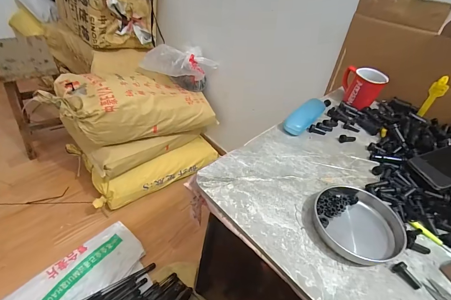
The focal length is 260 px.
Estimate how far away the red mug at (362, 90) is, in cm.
67.5
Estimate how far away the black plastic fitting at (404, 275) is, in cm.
38.2
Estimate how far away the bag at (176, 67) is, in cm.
115.9
